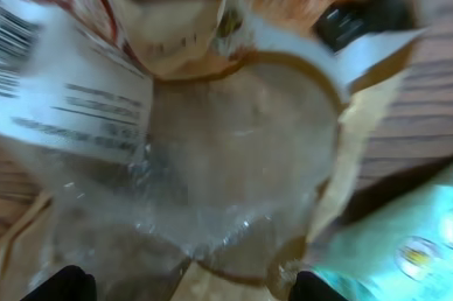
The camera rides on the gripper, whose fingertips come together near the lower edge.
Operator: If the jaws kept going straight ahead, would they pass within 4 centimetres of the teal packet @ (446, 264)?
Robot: nope
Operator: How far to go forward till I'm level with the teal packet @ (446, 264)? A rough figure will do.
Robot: 2 centimetres
